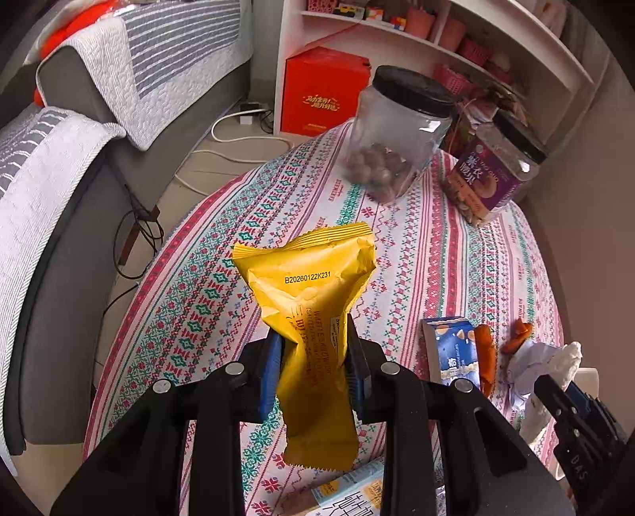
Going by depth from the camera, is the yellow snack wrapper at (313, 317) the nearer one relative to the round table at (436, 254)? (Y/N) Y
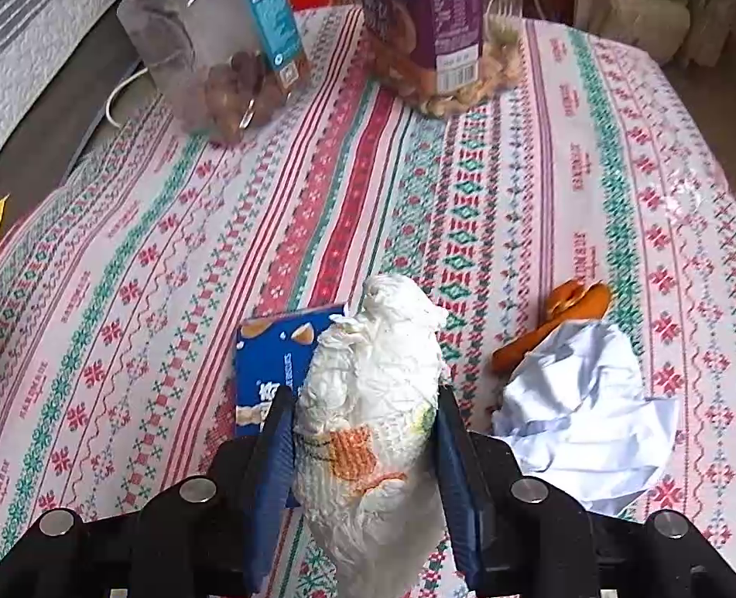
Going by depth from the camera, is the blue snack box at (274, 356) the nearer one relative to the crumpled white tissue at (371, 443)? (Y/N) N
